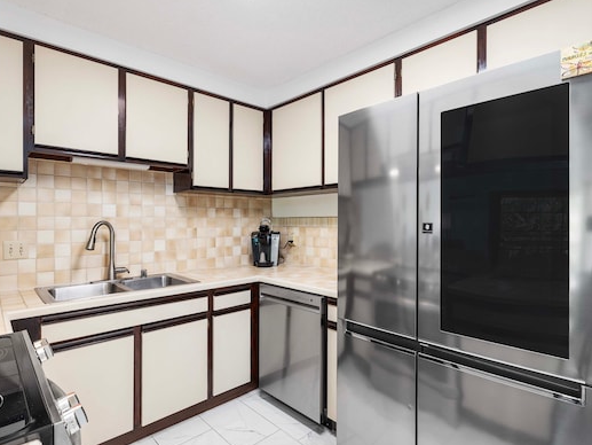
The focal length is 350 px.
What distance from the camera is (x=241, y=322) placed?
2470mm

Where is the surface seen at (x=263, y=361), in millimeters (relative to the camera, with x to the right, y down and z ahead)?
(-228, 997, 2489)

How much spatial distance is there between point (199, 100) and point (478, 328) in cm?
227

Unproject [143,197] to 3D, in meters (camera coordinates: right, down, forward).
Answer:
(-1.10, -0.18, 2.56)

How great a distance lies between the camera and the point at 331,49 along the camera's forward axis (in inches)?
90.4

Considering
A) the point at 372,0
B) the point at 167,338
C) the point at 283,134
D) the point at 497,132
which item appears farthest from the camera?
the point at 283,134

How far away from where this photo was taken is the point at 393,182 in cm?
144

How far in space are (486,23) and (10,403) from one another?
2233 mm

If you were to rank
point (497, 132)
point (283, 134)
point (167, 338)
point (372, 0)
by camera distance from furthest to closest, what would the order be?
1. point (283, 134)
2. point (167, 338)
3. point (372, 0)
4. point (497, 132)

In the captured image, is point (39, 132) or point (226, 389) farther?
point (226, 389)

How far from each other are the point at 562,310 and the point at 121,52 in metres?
2.56

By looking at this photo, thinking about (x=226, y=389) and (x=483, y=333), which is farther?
(x=226, y=389)

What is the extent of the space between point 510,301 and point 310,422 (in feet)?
5.19

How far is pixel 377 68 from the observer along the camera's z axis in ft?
7.13

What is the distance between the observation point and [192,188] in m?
2.54

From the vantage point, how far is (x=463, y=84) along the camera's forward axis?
126 cm

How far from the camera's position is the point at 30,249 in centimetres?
211

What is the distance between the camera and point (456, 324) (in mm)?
1249

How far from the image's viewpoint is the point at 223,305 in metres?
2.37

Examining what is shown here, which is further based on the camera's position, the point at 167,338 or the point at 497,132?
the point at 167,338

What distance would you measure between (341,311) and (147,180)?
1.76m

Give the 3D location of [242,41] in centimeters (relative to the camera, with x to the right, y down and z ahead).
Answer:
(-33, -111, 219)

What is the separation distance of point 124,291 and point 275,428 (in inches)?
48.9
